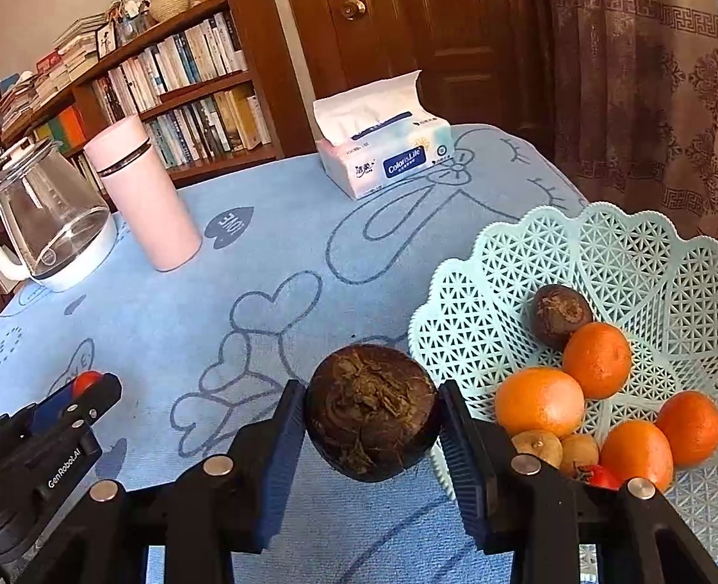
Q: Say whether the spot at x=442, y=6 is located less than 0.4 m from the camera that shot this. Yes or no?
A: no
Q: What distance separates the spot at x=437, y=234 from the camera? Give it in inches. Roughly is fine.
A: Somewhere near 12 in.
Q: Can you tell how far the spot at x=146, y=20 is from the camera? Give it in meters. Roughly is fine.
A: The camera is 0.93 m from the spot at x=146, y=20.
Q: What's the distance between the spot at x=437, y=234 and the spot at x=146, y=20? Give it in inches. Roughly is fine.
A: They're about 51 in apart.
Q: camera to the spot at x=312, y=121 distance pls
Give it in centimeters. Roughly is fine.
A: It's 128 cm away.
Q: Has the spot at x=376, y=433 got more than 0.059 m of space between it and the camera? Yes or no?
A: yes
